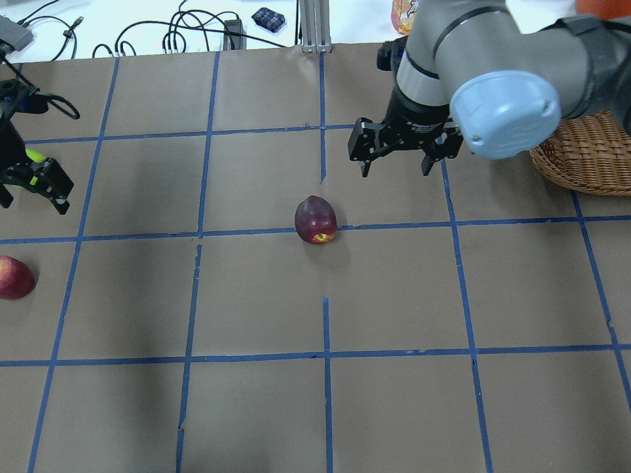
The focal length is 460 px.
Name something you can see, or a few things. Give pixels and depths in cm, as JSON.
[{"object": "aluminium frame post", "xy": [314, 14], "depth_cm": 97.3}]
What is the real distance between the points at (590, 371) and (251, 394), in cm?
55.9
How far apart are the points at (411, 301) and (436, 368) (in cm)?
11.9
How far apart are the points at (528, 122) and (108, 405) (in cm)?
75.5
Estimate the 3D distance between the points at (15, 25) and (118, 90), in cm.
46.8
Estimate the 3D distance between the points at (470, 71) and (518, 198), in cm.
58.3
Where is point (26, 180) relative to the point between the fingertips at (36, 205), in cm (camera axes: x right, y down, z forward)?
2.8, -3.1, -6.9
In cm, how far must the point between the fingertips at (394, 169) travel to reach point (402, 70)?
19.8
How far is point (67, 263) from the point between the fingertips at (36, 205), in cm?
20.9
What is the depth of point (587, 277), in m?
0.818
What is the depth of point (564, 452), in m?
0.711
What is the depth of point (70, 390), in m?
0.781
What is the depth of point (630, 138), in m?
0.909
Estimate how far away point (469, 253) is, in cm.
84.5
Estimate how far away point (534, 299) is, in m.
0.805
